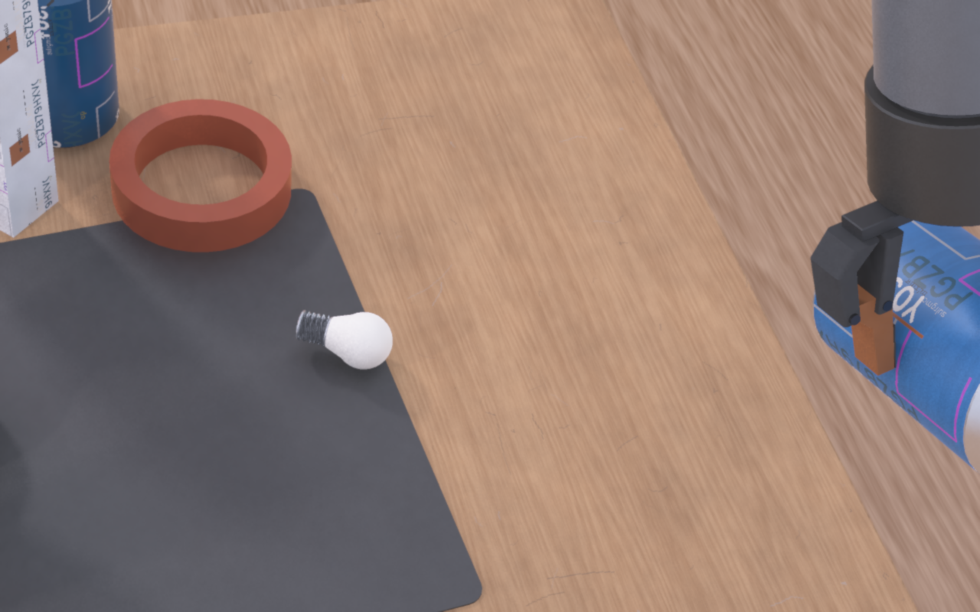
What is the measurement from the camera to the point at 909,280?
0.749 m

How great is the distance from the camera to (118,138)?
1086 mm

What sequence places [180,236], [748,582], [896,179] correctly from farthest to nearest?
[180,236]
[748,582]
[896,179]

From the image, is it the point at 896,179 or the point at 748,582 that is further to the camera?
the point at 748,582

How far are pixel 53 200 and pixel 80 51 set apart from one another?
87 mm

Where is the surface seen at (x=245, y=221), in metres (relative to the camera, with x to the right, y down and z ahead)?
(-0.138, -0.048, 1.058)

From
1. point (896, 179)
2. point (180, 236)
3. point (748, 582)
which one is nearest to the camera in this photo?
point (896, 179)

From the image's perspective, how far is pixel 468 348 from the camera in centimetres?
103.4

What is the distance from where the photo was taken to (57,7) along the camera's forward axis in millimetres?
1030

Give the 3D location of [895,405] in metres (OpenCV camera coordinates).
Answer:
(0.457, 0.113, 2.110)

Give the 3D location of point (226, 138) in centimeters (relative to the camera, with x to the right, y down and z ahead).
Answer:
(-15.7, -10.0, 111.9)

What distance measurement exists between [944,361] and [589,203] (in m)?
0.424

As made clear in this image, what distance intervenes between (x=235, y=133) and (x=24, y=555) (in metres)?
0.309

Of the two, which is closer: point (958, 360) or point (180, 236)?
point (958, 360)

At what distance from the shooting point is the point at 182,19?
96.68 inches

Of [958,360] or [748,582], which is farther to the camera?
[748,582]

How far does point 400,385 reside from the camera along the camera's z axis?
1012 mm

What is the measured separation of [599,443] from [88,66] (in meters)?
0.364

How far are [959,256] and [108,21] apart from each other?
534mm

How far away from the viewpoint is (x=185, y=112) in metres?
1.107

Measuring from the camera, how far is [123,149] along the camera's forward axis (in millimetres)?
1080

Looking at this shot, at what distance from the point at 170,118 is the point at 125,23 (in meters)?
1.392

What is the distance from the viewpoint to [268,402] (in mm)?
993
